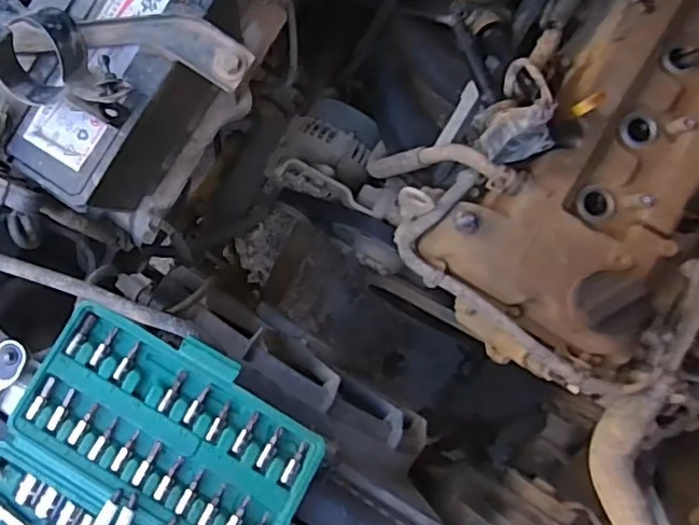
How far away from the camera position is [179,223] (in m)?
1.01

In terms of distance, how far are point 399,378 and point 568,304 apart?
3.404ft

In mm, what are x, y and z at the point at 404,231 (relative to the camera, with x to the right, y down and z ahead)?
(49, -35, 679)

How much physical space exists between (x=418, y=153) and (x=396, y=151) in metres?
0.06

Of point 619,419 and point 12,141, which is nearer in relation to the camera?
point 12,141

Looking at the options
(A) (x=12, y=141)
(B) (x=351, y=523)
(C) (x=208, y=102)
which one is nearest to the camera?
(A) (x=12, y=141)

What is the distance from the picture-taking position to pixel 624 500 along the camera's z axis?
648 mm

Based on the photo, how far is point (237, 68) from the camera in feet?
1.52

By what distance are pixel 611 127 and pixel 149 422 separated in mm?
499

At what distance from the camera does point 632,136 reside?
2.230 ft

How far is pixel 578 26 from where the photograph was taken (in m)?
0.71

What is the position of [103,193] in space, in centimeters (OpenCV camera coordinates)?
(-27.6, -7.8, 65.7)

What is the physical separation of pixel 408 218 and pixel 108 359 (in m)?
0.35

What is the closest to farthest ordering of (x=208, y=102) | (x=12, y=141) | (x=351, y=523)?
(x=12, y=141)
(x=351, y=523)
(x=208, y=102)

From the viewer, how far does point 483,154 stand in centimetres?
62.5

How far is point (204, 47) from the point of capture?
1.515ft

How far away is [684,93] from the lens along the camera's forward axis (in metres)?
0.69

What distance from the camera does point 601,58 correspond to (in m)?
0.66

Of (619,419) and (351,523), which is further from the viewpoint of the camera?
(619,419)

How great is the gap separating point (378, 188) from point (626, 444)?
14.57 inches

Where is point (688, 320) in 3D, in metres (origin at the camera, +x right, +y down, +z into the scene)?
(0.309, 0.051, 0.701)

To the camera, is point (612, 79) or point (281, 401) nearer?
point (281, 401)

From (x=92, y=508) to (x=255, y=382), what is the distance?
18.0cm
